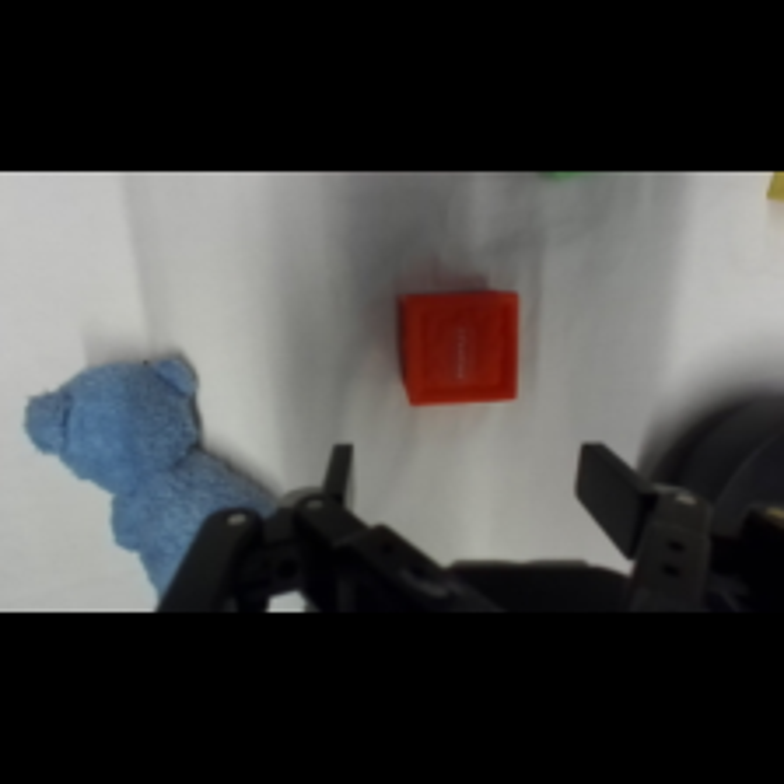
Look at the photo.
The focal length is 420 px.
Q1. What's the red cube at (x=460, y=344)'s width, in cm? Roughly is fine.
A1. 6 cm

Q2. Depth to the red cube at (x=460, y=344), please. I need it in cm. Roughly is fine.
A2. 21 cm

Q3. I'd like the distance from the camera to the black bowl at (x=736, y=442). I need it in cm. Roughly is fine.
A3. 23 cm

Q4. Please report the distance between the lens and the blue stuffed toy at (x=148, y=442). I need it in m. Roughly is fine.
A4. 0.23 m

